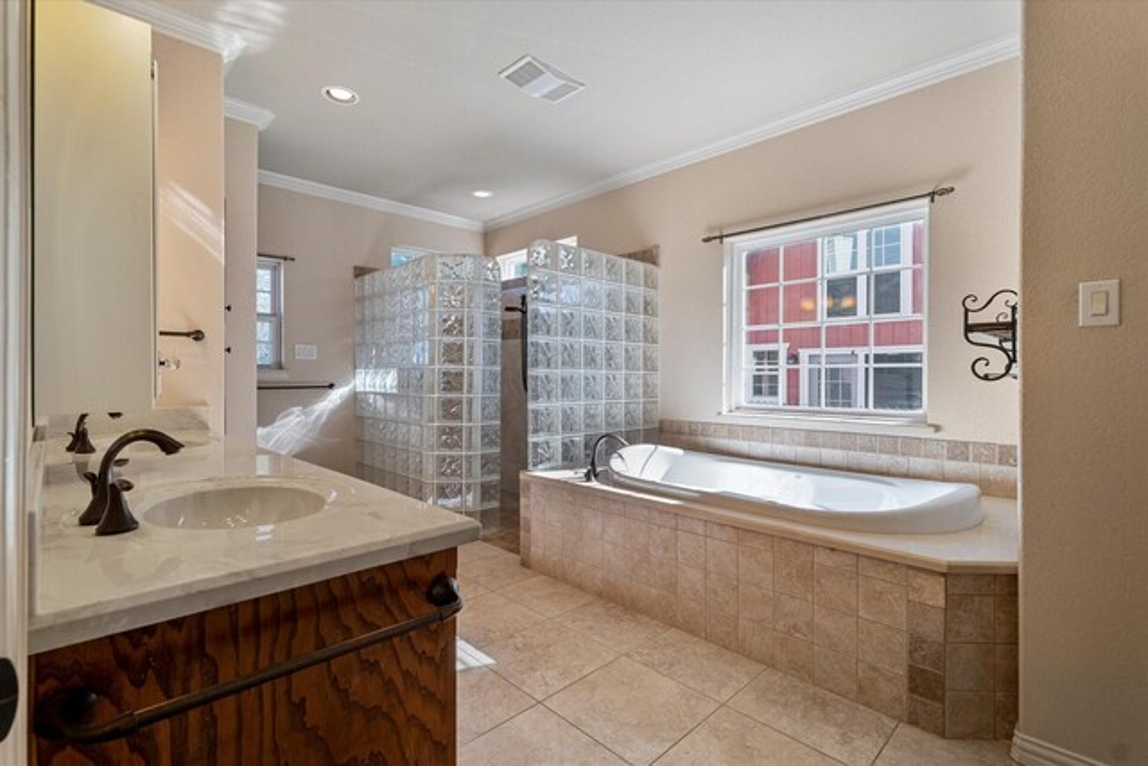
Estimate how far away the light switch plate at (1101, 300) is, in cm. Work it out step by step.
Endpoints: (1099, 280), (1099, 327)
True span ~ 11.7 cm
Span in the image = 327 - 280 = 47 px
Focal length ~ 550 px
Distance from the camera = focal length * true span / span in the image = 550 * 11.7 / 47 = 136.9 cm
